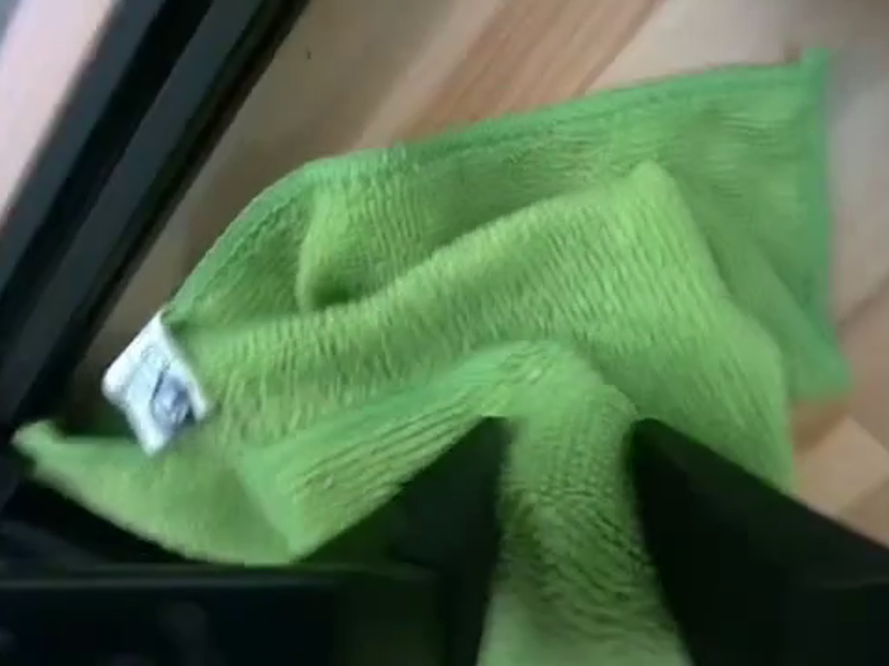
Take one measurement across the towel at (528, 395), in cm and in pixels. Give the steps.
Physical size ~ 19.3 cm
Endpoints: (40, 480), (834, 342)
Size in pixels = sqrt((834 - 40)**2 + (480 - 342)**2) = 806 px
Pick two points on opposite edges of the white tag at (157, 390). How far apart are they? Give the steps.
Physical size ~ 2.0 cm
Endpoints: (128, 349), (184, 427)
Size in pixels = sqrt((184 - 128)**2 + (427 - 349)**2) = 96 px
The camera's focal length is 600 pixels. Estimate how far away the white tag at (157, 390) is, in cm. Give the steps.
Depth = focal length * physical size / size in pixels = 600 * 2.0 / 96 = 12.5 cm
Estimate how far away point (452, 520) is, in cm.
6.7
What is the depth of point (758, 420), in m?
0.106
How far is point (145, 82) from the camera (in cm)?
11.1
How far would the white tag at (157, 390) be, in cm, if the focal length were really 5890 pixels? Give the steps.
Depth = focal length * physical size / size in pixels = 5890 * 2.0 / 96 = 122.7 cm
